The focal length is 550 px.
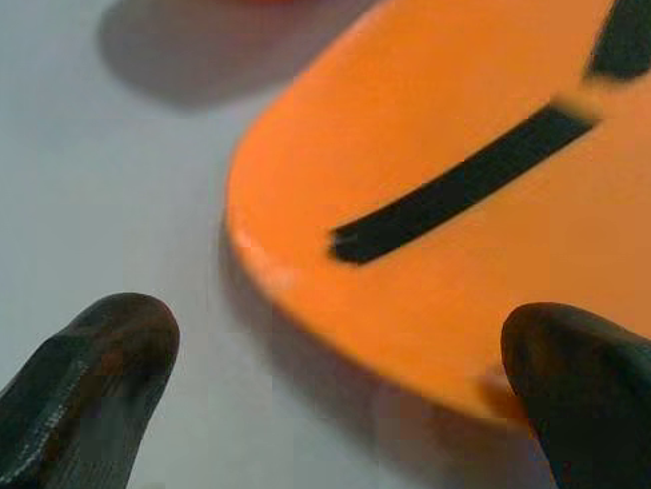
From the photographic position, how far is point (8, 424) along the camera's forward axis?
0.193ft

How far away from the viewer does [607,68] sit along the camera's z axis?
0.174m

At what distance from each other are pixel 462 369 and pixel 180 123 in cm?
15.4

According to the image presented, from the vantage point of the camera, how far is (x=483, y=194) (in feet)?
0.511

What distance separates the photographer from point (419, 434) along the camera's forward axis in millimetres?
118

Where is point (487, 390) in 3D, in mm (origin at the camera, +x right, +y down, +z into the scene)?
(34, 31, 114)

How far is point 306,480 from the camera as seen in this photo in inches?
4.62

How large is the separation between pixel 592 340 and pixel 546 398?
16 mm

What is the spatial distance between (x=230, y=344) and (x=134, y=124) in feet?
0.423

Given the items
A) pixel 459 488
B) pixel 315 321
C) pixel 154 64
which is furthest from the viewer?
pixel 154 64

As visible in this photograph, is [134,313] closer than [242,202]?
Yes

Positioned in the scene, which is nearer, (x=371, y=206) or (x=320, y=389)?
(x=320, y=389)

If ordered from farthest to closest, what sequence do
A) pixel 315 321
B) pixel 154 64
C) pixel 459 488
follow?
pixel 154 64 > pixel 315 321 > pixel 459 488

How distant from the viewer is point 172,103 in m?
0.232

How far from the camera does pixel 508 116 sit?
0.566 ft

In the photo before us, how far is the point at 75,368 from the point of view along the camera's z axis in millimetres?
67

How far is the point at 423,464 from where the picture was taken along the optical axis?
0.114 meters

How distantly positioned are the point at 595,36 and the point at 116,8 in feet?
0.838

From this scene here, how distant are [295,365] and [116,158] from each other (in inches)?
5.11

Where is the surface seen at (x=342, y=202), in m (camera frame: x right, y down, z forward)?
(0.005, -0.013, 0.167)

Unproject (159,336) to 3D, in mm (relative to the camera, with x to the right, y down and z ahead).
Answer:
(-29, 16, 91)

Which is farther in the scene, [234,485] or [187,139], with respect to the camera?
[187,139]

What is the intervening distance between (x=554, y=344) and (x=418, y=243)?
0.065m
